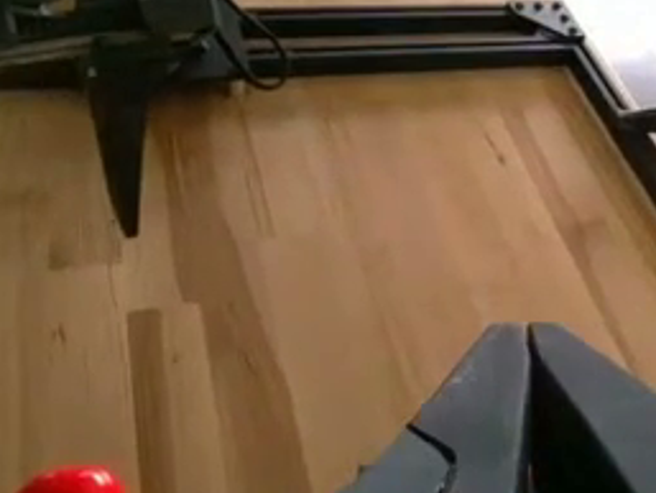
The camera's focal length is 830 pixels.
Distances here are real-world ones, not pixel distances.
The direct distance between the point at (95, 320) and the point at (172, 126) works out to 0.182 m.
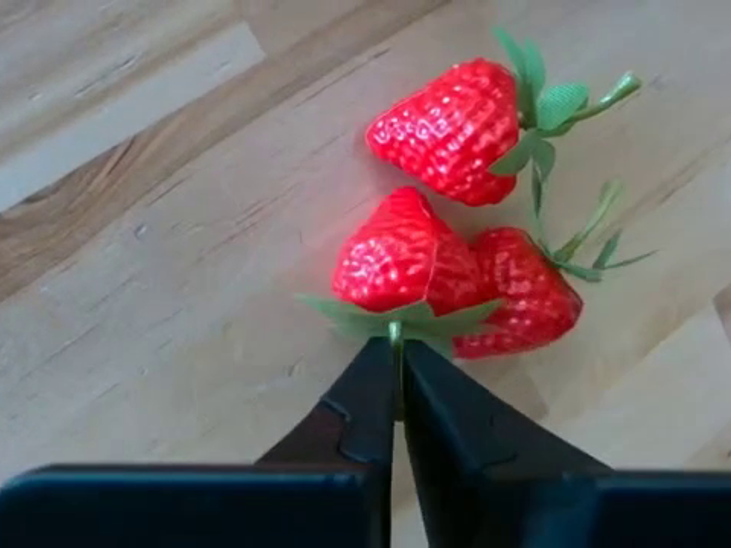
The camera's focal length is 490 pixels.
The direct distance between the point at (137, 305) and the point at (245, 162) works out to 0.041 m.
